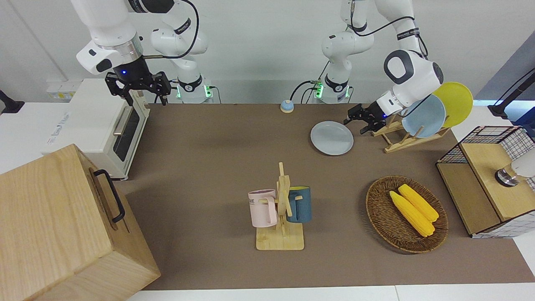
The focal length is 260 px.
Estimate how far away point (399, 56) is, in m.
0.81
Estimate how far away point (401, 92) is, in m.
0.84
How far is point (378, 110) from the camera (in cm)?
90.6
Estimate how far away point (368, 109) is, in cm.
93.6
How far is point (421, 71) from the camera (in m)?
0.78
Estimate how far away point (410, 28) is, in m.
0.88
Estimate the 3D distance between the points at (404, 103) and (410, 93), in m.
0.04
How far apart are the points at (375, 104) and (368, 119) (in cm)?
7.4
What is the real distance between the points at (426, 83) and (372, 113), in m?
0.19
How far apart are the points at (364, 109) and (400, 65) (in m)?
0.19
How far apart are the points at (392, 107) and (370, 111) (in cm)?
10.3
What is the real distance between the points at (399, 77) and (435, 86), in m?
0.10
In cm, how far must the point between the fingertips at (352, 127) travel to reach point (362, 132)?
4.6
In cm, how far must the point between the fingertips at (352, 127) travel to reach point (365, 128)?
5.3
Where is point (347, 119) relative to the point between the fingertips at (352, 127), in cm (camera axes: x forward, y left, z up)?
-4.4, 3.4, 2.7
